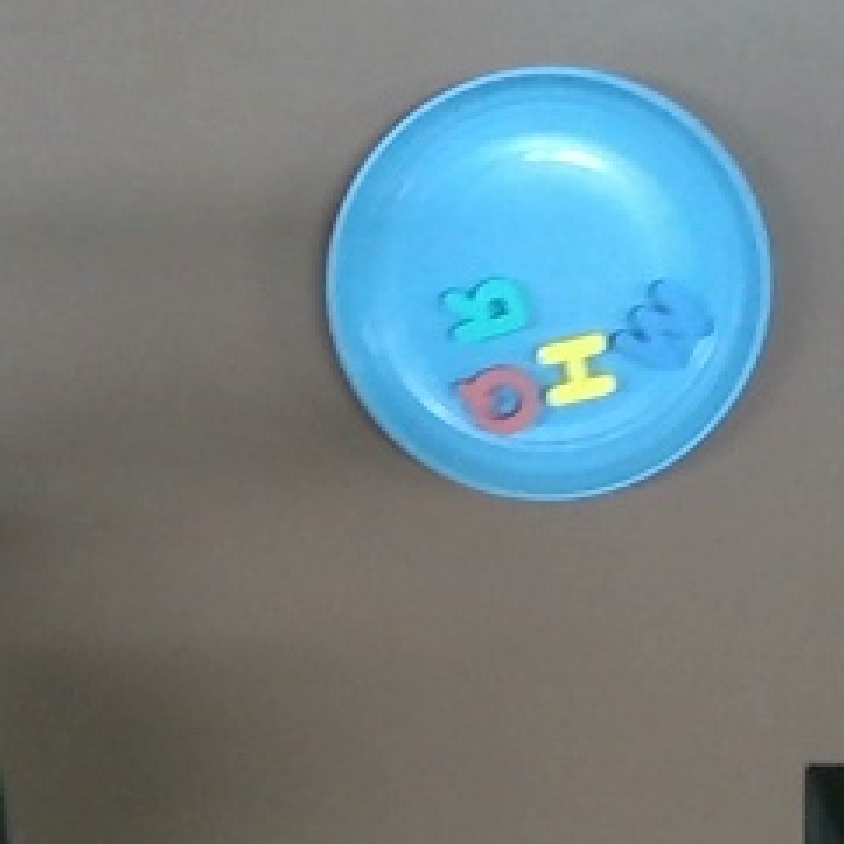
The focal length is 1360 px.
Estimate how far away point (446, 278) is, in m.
0.626
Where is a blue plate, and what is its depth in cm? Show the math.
Position in the image: (548, 253)
Edges: (327, 283), (768, 283)
Apparent size = 768 - 327 = 441 px
Real size: about 19.8 cm
Depth = focal length * real size / apparent size = 1360 * 19.8 / 441 = 61.1 cm
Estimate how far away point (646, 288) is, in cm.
62.3
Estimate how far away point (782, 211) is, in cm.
62.2
